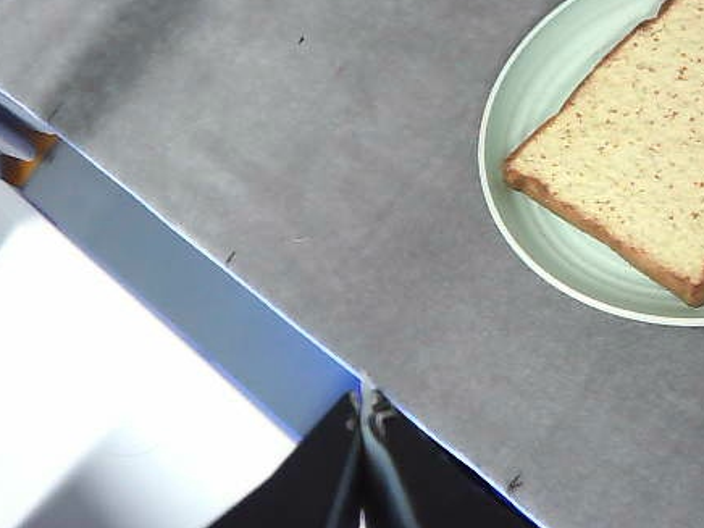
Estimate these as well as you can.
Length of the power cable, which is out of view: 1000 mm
dist the mint-green plate near (x=522, y=209) to the spot near (x=79, y=420)? Reply in plain English.
The 3D distance between the mint-green plate near (x=522, y=209) and the spot near (x=79, y=420) comes to 12 inches.
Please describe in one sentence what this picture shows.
The picture shows a slice of bread on a pale green plate on a grey surface, with a bright white object at the lower left and a dark, blurry object at the bottom edge.
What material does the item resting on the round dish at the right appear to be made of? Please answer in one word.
Bread
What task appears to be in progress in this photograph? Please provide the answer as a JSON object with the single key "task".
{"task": "handling food, though the exact action is unclear"}
The surface at (x=197, y=163) or the surface at (x=344, y=275): which one is nearer the camera? Reply in plain English.
Of the surface at (x=197, y=163) and the surface at (x=344, y=275), the shallower in depth is the surface at (x=344, y=275).
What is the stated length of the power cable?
The stated length of the power cable is 1000 mm.
